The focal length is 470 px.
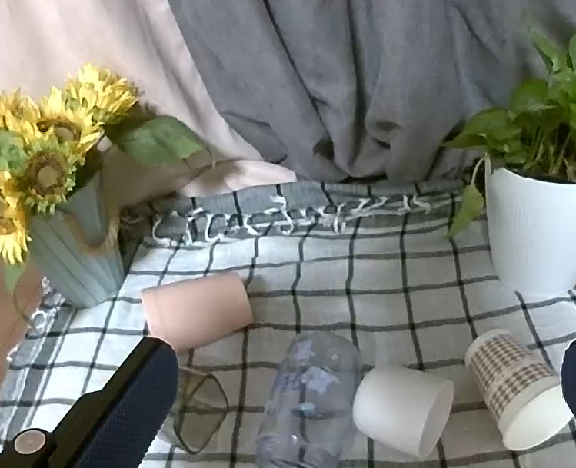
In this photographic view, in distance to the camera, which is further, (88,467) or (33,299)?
(33,299)

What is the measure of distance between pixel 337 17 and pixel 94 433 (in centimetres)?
50.0

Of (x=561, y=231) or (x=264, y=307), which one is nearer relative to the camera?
(x=561, y=231)

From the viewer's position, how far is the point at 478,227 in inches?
21.99

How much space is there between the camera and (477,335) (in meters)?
0.433

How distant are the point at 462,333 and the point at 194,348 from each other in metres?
0.278

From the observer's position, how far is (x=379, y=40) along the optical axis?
0.452m

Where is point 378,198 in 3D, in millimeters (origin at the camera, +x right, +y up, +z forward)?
(118, 46, 606)

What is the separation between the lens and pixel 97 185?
20.09 inches

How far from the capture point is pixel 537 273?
0.430 metres

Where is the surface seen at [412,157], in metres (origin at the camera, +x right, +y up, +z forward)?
(0.150, 0.093, 0.555)

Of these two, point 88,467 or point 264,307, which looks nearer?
point 88,467

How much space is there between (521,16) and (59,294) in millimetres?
674

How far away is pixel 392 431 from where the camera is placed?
32.5 cm

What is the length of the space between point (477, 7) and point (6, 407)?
716mm

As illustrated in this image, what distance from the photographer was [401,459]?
34.7 centimetres

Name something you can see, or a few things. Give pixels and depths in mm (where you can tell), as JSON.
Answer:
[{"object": "white plant pot", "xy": [544, 228], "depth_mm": 389}, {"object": "pink cup", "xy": [198, 307], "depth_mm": 474}, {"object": "smoky glass", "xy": [201, 409]}, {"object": "clear plastic cup", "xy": [311, 397]}, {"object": "patterned paper cup", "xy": [517, 397], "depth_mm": 304}, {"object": "white cup", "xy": [403, 409], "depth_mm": 324}]

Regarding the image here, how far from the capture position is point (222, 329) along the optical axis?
483 mm
